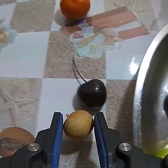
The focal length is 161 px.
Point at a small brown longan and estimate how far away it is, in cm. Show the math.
Pixel: (78, 124)
Edge pixels: (77, 139), (79, 109)
Size in pixels = sqrt((79 - 77)**2 + (139 - 109)**2) = 30 px
Real size ~ 2.4 cm
Depth = focal length * real size / size in pixels = 161 * 2.4 / 30 = 12.9 cm
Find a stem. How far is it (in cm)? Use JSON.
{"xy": [78, 72], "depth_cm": 16.7}
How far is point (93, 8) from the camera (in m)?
0.197
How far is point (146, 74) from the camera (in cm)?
12.4
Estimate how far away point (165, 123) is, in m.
0.135
